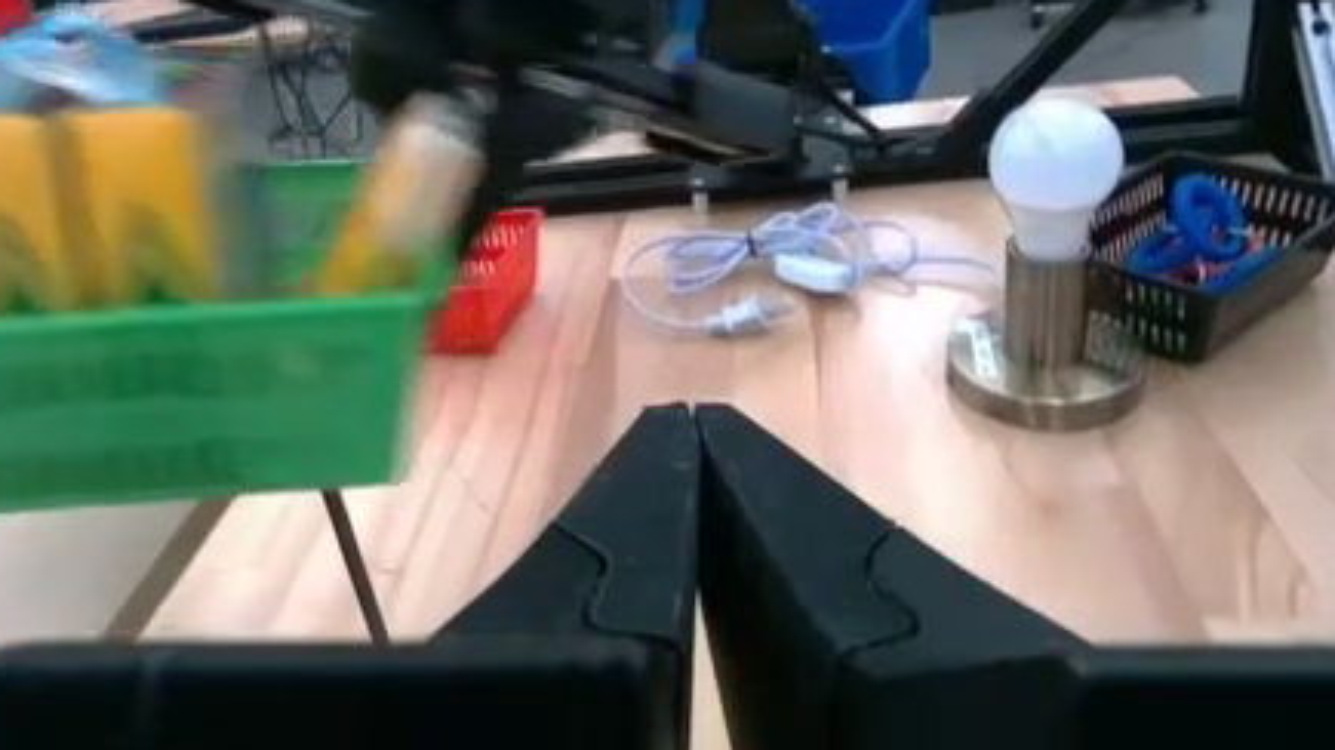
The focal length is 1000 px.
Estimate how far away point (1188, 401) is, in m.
0.494
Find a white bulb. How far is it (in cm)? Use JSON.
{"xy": [1059, 146], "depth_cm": 45.8}
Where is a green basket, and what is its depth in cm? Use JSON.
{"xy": [170, 401], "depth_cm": 22.4}
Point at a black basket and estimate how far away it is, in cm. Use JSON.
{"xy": [1182, 318], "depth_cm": 50.6}
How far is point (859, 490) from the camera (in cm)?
47.8
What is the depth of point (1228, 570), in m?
0.398
